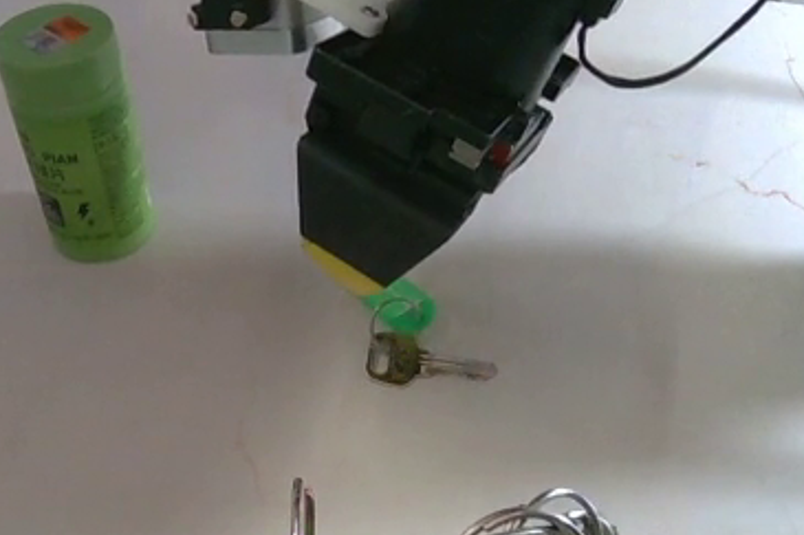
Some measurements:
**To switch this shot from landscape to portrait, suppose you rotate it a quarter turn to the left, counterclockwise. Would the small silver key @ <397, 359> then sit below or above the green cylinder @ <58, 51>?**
above

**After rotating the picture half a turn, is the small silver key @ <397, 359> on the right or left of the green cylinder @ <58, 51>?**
left

